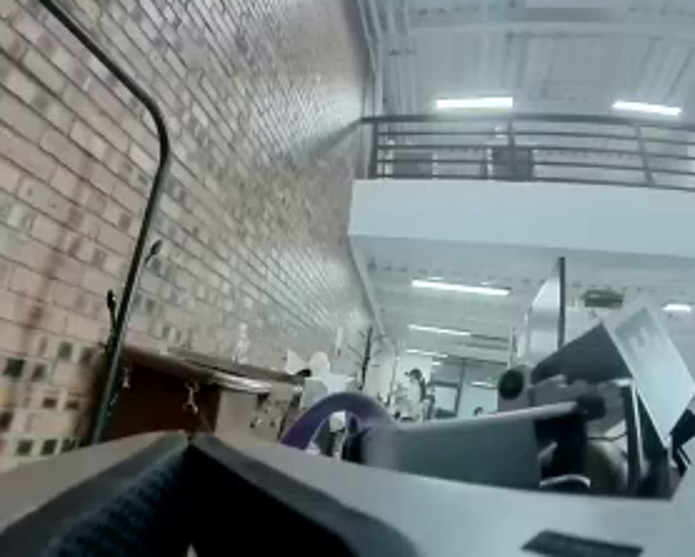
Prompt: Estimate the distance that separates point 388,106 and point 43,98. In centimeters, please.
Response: about 579.2 cm

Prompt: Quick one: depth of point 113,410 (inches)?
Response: about 30.6 in

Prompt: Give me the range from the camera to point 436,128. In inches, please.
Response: about 184.8 in

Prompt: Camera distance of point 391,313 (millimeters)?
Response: about 6363 mm

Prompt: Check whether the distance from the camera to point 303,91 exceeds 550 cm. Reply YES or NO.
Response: NO

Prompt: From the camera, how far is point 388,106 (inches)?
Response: about 225.9 in

